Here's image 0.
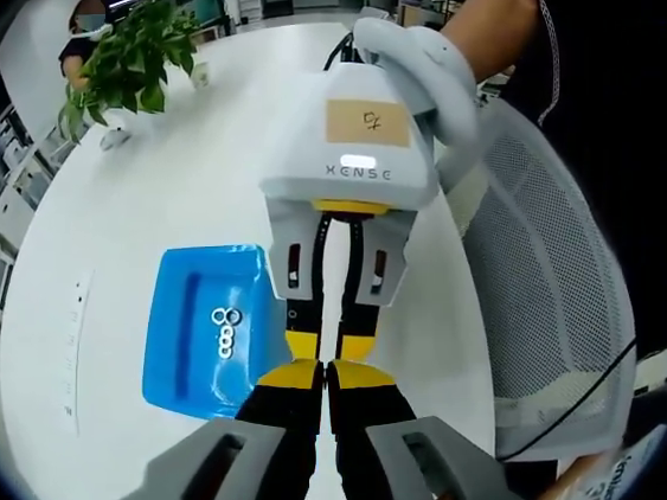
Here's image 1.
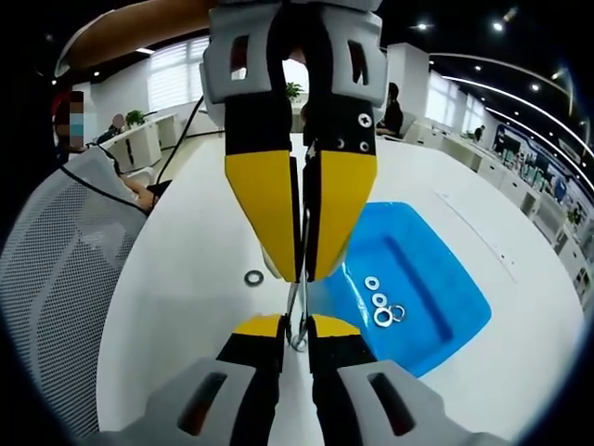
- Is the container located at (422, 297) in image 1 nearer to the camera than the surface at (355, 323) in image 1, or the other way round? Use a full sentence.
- Of the surface at (355, 323) in image 1 and the container located at (422, 297) in image 1, the shallower in depth is the surface at (355, 323) in image 1.
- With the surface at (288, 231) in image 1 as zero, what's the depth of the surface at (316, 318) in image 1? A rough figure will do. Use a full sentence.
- The depth gap between the surface at (288, 231) in image 1 and the farther surface at (316, 318) in image 1 is 29 mm.
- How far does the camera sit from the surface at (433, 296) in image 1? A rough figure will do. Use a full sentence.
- From the lens, the surface at (433, 296) in image 1 is about 159 mm away.
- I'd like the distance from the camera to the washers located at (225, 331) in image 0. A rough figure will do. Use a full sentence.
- The camera is separated from the washers located at (225, 331) in image 0 by 240 mm.
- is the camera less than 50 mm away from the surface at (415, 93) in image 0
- no
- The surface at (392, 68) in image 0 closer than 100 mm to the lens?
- yes
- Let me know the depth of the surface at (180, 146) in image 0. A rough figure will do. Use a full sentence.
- The range from the camera to the surface at (180, 146) in image 0 is 409 mm.
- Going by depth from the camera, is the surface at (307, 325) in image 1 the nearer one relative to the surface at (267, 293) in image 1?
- yes
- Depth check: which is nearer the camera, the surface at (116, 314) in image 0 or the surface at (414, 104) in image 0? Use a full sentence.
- Checking the surface at (116, 314) in image 0 against the surface at (414, 104) in image 0, the one with less depth is the surface at (414, 104) in image 0.
